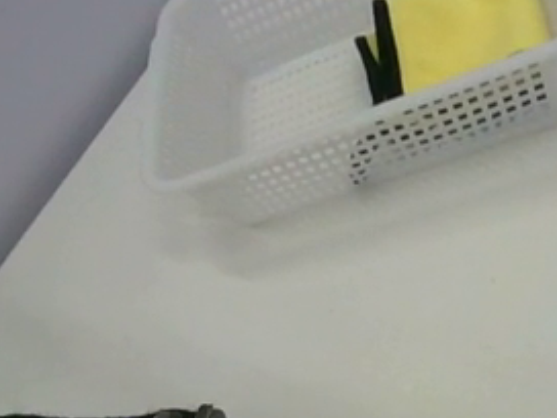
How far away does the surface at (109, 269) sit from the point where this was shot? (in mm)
roughly 757 mm
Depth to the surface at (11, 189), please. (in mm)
roughly 862 mm
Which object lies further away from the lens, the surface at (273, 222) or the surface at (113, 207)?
the surface at (113, 207)
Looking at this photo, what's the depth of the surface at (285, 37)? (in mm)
roughly 797 mm
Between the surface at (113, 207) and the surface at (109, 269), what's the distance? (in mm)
roughly 82 mm
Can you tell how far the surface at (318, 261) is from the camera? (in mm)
roughly 647 mm
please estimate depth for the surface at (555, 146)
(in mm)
roughly 613 mm
